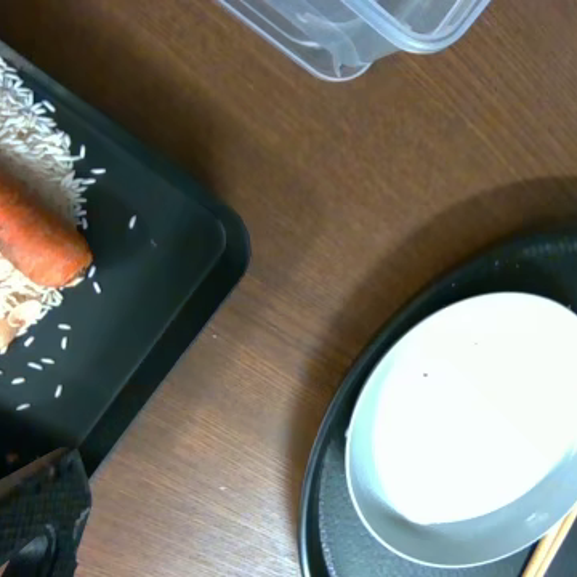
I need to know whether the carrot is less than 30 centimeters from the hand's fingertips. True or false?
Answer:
True
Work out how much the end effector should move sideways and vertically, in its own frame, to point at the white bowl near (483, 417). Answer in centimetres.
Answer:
Right by 9.2 centimeters, down by 15.4 centimeters
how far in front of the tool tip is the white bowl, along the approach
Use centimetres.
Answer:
20.1 centimeters
